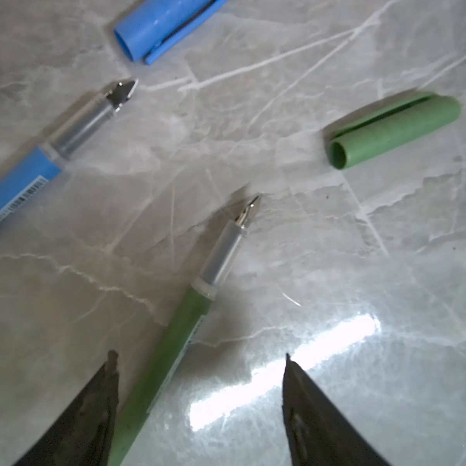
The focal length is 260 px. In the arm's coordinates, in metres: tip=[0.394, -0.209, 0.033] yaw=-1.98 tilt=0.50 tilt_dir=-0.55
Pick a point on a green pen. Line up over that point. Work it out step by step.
Green pen: pixel (192, 307)
Where the gripper would land: (196, 354)
Offset right in the picture ~ -0.002 m
Offset up in the picture ~ 0.021 m
Picture right, in the arm's axes = (cos(yaw), sin(yaw)) = (cos(-1.98), sin(-1.98)) = (-0.398, -0.917)
Picture up, in the arm's axes = (-sin(yaw), cos(yaw)) = (0.917, -0.398)
Move = offset right * picture right + offset up * picture up = -0.002 * (-0.398, -0.917) + 0.021 * (0.917, -0.398) = (0.020, -0.007) m
Target = tip + move = (0.394, -0.209) + (0.020, -0.007) = (0.414, -0.216) m
Length of the move = sqrt(0.020**2 + (-0.007)**2) = 0.021 m
Lined up before moving (within 0.02 m)? 0.021 >= 0.02, so no
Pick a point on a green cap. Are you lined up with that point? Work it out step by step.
Green cap: pixel (394, 133)
Where the gripper would land: (196, 354)
Offset right in the picture ~ 0.084 m
Offset up in the picture ~ 0.089 m
Picture right, in the arm's axes = (cos(yaw), sin(yaw)) = (cos(-1.98), sin(-1.98)) = (-0.398, -0.917)
Picture up, in the arm's axes = (-sin(yaw), cos(yaw)) = (0.917, -0.398)
Move = offset right * picture right + offset up * picture up = 0.084 * (-0.398, -0.917) + 0.089 * (0.917, -0.398) = (0.048, -0.112) m
Target = tip + move = (0.394, -0.209) + (0.048, -0.112) = (0.442, -0.321) m
Length of the move = sqrt(0.048**2 + (-0.112)**2) = 0.122 m
Lined up (within 0.02 m)? 0.122 >= 0.02, so no
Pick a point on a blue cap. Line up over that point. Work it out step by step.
Blue cap: pixel (164, 24)
Where the gripper would land: (196, 354)
Offset right in the picture ~ -0.014 m
Offset up in the picture ~ 0.126 m
Picture right, in the arm's axes = (cos(yaw), sin(yaw)) = (cos(-1.98), sin(-1.98)) = (-0.398, -0.917)
Picture up, in the arm's axes = (-sin(yaw), cos(yaw)) = (0.917, -0.398)
Move = offset right * picture right + offset up * picture up = -0.014 * (-0.398, -0.917) + 0.126 * (0.917, -0.398) = (0.121, -0.037) m
Target = tip + move = (0.394, -0.209) + (0.121, -0.037) = (0.515, -0.246) m
Length of the move = sqrt(0.121**2 + (-0.037)**2) = 0.127 m
Lined up before moving (within 0.02 m)? 0.127 >= 0.02, so no
